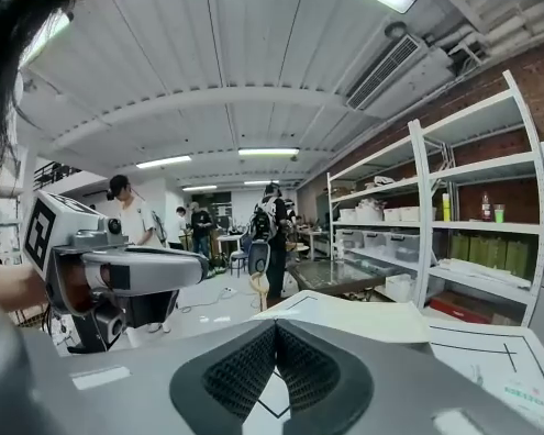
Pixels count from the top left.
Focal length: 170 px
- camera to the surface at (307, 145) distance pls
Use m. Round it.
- 3.94m
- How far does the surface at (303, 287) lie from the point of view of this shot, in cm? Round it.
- 108cm
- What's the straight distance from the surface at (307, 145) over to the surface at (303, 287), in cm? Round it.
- 371cm
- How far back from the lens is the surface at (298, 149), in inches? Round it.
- 132in
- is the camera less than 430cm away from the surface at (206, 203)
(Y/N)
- N
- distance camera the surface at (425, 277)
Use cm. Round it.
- 116cm
